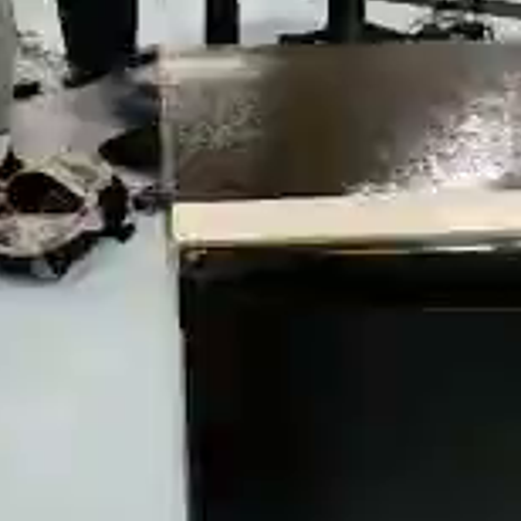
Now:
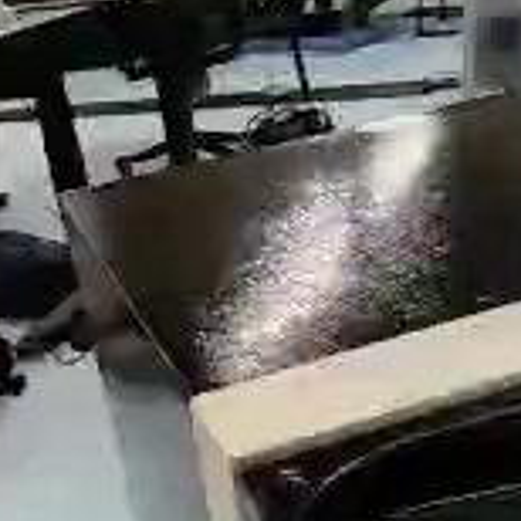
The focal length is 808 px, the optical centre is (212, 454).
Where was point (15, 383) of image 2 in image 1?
[124, 230]
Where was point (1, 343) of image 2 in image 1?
[121, 190]
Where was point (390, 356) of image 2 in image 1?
[322, 206]
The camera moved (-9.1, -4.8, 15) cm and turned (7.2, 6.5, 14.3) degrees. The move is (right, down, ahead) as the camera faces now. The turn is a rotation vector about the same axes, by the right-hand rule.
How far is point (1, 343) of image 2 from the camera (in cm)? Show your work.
In image 1: (121, 190)
Lens distortion: small
With the camera's turn undone = (121, 190) rotated by (-7.2, -6.5, -14.3) degrees = (-18, 334)
Shift in x = -18 − 1 = -19 px
Pixels from centre = -18 − 212 = -230 px
Depth = (focal length × move right − pixels from centre × move ahead) ÷ shift = (808 × (-9.1) − (-230) × 15) ÷ (-19) = (-7352.8 − (-3450)) ÷ (-19) = -3902.8 ÷ (-19) = 205.4 cm
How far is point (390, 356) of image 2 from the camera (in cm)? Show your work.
In image 1: (322, 206)
Lens distortion: small
With the camera's turn undone = (322, 206) rotated by (-7.2, -6.5, -14.3) degrees = (179, 306)
Shift in x = 179 − 390 = -211 px
Pixels from centre = 179 − 212 = -33 px
Depth = (focal length × move right − pixels from centre × move ahead) ÷ shift = (808 × (-9.1) − (-33) × 15) ÷ (-211) = (-7352.8 − (-495)) ÷ (-211) = -6857.8 ÷ (-211) = 32.5 cm
